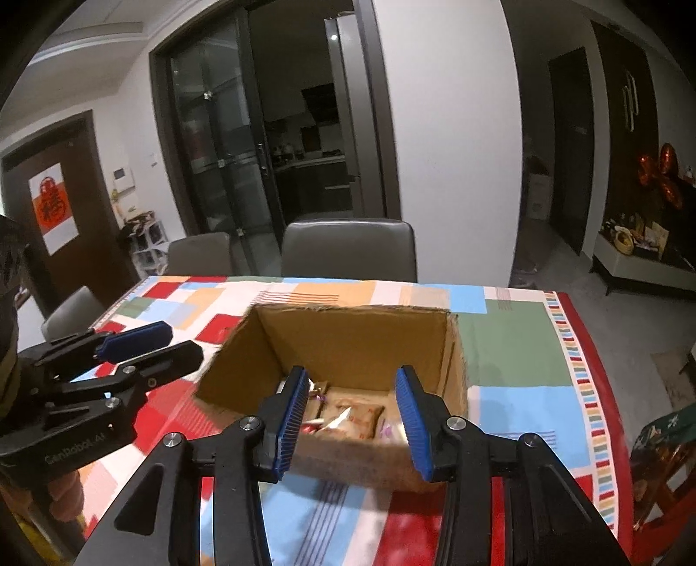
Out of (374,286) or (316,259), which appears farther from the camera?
(316,259)

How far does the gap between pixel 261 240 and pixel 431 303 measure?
1.514 metres

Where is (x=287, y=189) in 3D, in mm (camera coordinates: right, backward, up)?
(-831, -3182, 1420)

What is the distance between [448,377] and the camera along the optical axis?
0.256 metres

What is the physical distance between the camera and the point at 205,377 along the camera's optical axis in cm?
22.4

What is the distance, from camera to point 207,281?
749 millimetres

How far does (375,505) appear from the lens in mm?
232

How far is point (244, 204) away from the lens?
1598mm

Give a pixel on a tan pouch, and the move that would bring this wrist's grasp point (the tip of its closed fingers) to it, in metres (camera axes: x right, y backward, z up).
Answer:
(354,416), offset (0.001, -0.170, -0.101)

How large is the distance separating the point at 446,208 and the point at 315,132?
2934 mm

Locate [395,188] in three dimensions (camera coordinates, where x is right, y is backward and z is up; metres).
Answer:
(0.207, -1.192, 0.532)

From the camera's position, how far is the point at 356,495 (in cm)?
24.5

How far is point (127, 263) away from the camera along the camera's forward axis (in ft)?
5.392

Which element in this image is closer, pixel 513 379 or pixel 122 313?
pixel 513 379

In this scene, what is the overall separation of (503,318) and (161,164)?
2.156m

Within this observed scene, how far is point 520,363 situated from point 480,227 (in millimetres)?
1009

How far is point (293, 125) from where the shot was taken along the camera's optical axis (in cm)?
315.5

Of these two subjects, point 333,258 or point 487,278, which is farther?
point 487,278
